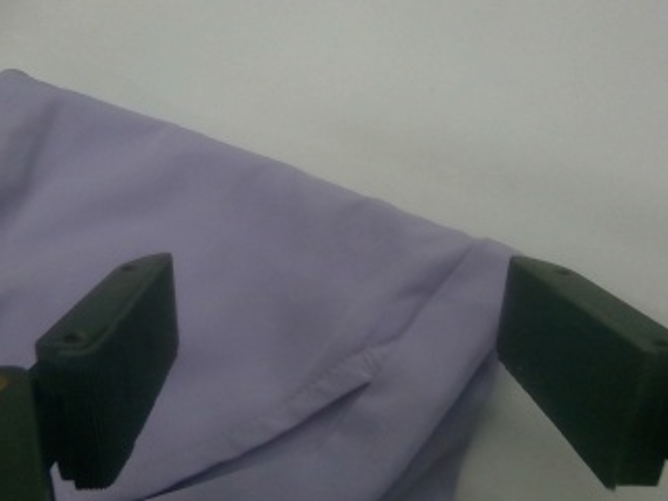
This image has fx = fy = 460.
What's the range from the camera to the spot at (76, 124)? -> Around 16.7 cm
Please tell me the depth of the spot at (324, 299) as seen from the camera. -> Around 13.2 cm
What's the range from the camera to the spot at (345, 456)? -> Around 10.6 cm
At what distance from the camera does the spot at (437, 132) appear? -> Around 17.7 cm
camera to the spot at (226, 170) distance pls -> Around 15.5 cm
